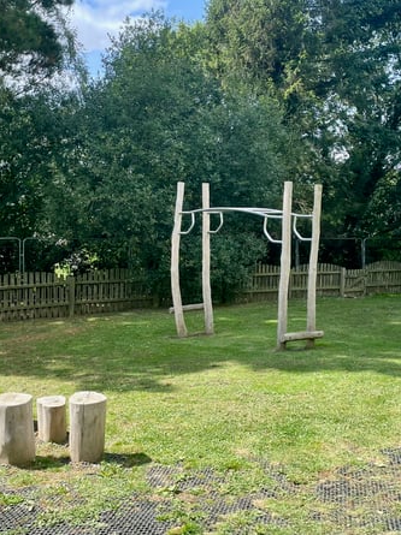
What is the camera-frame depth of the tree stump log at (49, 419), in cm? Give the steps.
Opposite edges: (51, 395), (52, 443)
Real span across the line of sight ≈ 34.8 cm
Span in pixels = √((52 − 51)² + (443 − 395)²) = 48 px
Focal length ≈ 600 px
Distance = focal length × real span ÷ span in pixels = 600 × 34.8 ÷ 48 = 435.0 cm
